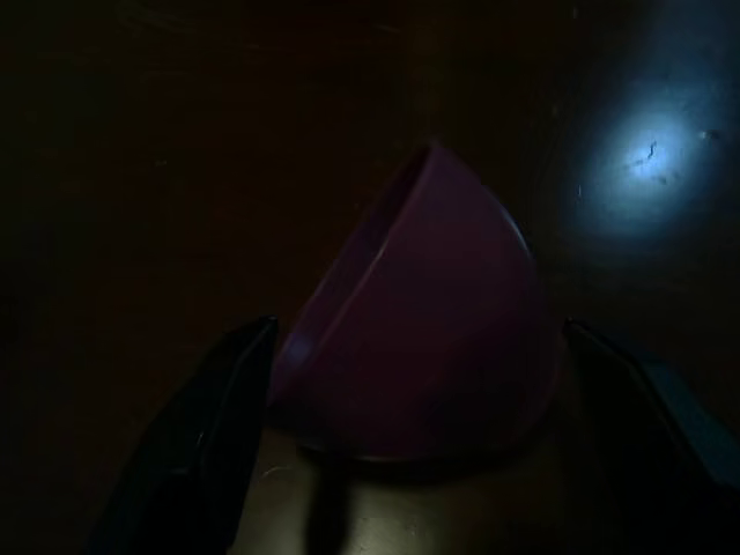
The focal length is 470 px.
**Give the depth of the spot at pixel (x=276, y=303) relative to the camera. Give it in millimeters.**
About 167 millimeters.

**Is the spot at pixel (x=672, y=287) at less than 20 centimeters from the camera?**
Yes.

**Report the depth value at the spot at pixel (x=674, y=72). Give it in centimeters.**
About 21.6 centimeters.

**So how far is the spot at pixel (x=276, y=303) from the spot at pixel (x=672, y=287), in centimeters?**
About 13.0 centimeters.

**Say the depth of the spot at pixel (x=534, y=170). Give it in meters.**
About 0.188 meters.

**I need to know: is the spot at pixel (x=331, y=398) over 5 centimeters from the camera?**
Yes.

